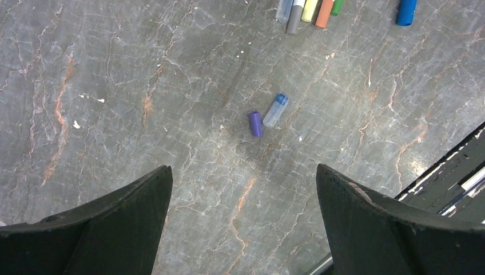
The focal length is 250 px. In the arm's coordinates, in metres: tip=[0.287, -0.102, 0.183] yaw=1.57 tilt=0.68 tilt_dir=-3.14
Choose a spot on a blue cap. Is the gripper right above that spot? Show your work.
Blue cap: at (255, 117)
Where the gripper would land: (245, 125)
Offset right in the image ≈ 0.013 m
Offset up in the image ≈ 0.011 m
Image right, in the arm's axes = (cos(yaw), sin(yaw)) = (cos(1.57), sin(1.57)) = (0.001, 1.000)
Image up, in the arm's axes = (-sin(yaw), cos(yaw)) = (-1.000, 0.001)
Move = offset right × image right + offset up × image up = 0.013 × (0.001, 1.000) + 0.011 × (-1.000, 0.001) = (-0.011, 0.013) m
Goal = tip + move = (0.287, -0.102) + (-0.011, 0.013) = (0.276, -0.089) m
Distance to move = √((-0.011)² + 0.013²) = 0.017 m
Lined up (within 0.02 m)? 0.017 < 0.02, so yes
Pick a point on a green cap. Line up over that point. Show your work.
Green cap: at (336, 11)
Where the gripper would land: (245, 125)
Offset right in the image ≈ 0.107 m
Offset up in the image ≈ 0.133 m
Image right, in the arm's axes = (cos(yaw), sin(yaw)) = (cos(1.57), sin(1.57)) = (0.001, 1.000)
Image up, in the arm's axes = (-sin(yaw), cos(yaw)) = (-1.000, 0.001)
Move = offset right × image right + offset up × image up = 0.107 × (0.001, 1.000) + 0.133 × (-1.000, 0.001) = (-0.133, 0.107) m
Goal = tip + move = (0.287, -0.102) + (-0.133, 0.107) = (0.154, 0.005) m
Distance to move = √((-0.133)² + 0.107²) = 0.171 m
Lined up already (within 0.02 m)? 0.171 ≥ 0.02, so no
